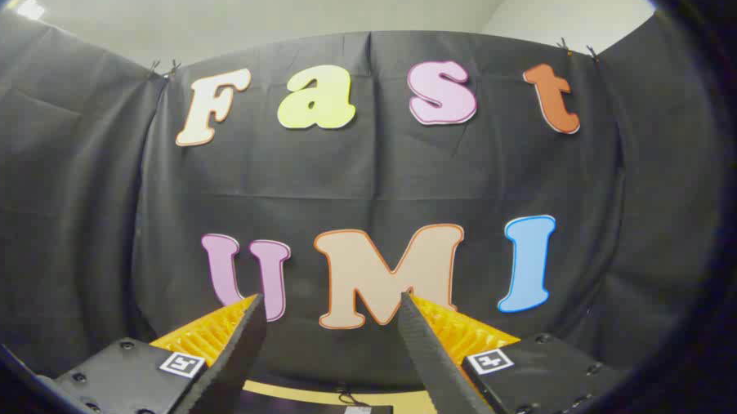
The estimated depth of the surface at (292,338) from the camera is 65 cm.
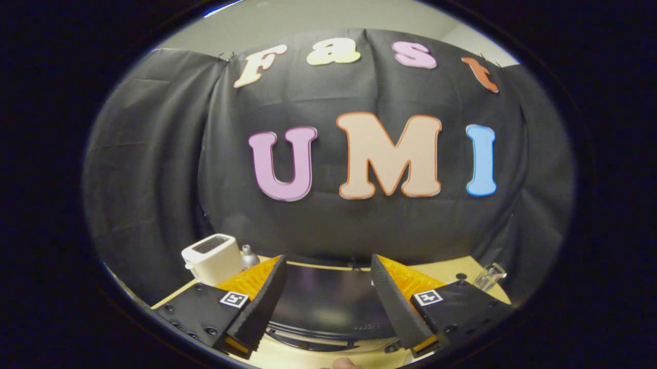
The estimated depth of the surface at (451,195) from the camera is 51 cm.
